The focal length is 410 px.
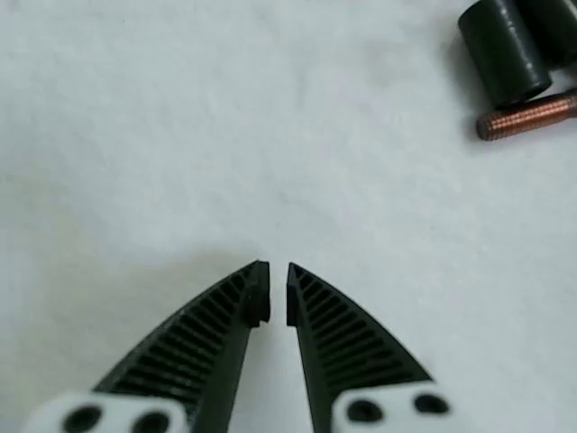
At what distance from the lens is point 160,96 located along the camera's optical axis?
6.01 inches

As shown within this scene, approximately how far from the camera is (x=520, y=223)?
0.450 feet

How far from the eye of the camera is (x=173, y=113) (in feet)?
0.50

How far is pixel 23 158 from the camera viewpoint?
6.02 inches

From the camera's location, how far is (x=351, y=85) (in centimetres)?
14.8

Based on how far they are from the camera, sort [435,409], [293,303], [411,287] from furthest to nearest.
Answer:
[411,287] → [293,303] → [435,409]

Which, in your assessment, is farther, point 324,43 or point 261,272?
point 324,43

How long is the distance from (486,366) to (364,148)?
3.24 inches

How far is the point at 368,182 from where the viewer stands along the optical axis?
14.3cm

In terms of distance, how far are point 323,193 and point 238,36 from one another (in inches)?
2.69

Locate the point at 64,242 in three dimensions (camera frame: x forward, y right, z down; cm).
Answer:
(14.7, -8.1, 1.0)

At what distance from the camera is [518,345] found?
132 mm

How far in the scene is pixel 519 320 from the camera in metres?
0.13

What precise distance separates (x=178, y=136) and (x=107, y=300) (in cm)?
6.3

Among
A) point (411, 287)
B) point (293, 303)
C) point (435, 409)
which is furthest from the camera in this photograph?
point (411, 287)

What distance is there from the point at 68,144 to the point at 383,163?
0.382 feet

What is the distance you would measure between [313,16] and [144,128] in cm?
7.6

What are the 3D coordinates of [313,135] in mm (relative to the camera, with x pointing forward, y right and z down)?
(147, 9, -29)

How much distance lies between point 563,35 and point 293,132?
0.09 metres

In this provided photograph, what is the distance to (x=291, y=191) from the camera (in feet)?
0.47

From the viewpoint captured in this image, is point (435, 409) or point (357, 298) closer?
point (435, 409)

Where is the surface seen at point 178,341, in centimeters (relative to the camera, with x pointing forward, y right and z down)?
(9.3, -2.5, 2.9)

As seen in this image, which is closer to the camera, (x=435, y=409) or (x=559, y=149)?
(x=435, y=409)
